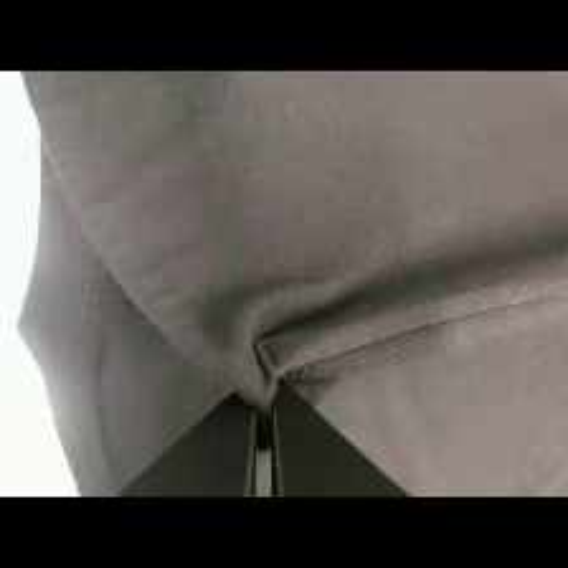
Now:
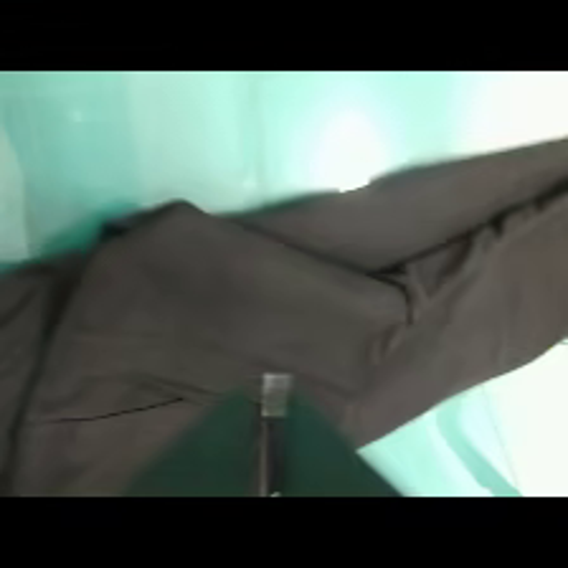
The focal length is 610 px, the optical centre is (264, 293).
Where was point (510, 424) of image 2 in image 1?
out of view
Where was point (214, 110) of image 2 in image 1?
out of view
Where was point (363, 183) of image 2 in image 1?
out of view
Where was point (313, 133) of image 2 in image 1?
out of view
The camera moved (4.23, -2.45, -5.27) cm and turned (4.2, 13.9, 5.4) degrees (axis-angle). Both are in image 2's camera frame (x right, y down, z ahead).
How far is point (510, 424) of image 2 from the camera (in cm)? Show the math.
Match in image 1: out of view, so can't triangulate
Depth ≈ 49.6 cm
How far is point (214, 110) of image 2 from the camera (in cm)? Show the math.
Match in image 1: out of view, so can't triangulate
Depth ≈ 31.8 cm
